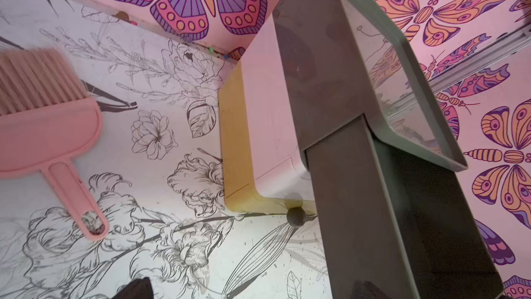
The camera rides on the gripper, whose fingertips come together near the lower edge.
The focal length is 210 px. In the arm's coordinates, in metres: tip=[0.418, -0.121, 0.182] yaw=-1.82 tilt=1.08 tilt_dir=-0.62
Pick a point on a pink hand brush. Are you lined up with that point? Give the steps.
Pink hand brush: pixel (28, 113)
Spot straight below the gripper: (160, 294)
Error right in the picture: about -0.149 m
Error up in the picture: about 0.140 m
Picture right, in the arm's axes = (cos(yaw), sin(yaw)) = (cos(-1.82), sin(-1.82)) = (-0.247, -0.969)
Picture up, in the arm's axes = (-sin(yaw), cos(yaw)) = (0.969, -0.247)
Move = error right * picture right + error up * picture up = -0.149 * (-0.247, -0.969) + 0.140 * (0.969, -0.247) = (0.172, 0.110) m
Target = tip + move = (0.418, -0.121) + (0.172, 0.110) = (0.590, -0.011) m
Distance to move = sqrt(0.172^2 + 0.110^2) = 0.204 m
Lined up (within 0.02 m)? 0.204 >= 0.02, so no
